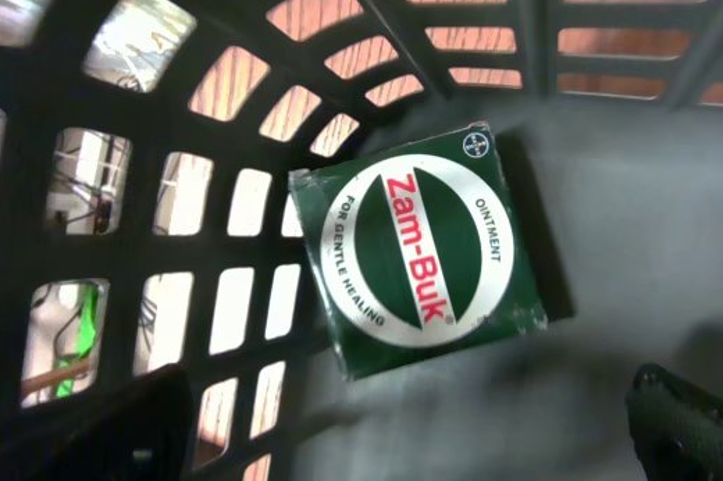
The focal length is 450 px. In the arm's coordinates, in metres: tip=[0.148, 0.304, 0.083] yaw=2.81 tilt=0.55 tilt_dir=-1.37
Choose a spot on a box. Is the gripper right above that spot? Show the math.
Box: pixel (419, 257)
Where the gripper would land: (435, 353)
Error right in the image ≈ -0.005 m
Error up in the image ≈ 0.027 m
Image right, in the arm's axes = (cos(yaw), sin(yaw)) = (cos(2.81), sin(2.81)) = (-0.946, 0.326)
Image up, in the arm's axes = (-sin(yaw), cos(yaw)) = (-0.326, -0.946)
Move = error right · image right + error up · image up = -0.005 · (-0.946, 0.326) + 0.027 · (-0.326, -0.946) = (-0.004, -0.027) m
Goal = tip + move = (0.148, 0.304) + (-0.004, -0.027) = (0.144, 0.277) m
Length of the move = √((-0.004)² + (-0.027)²) = 0.027 m
Lined up (within 0.02 m)? 0.027 ≥ 0.02, so no
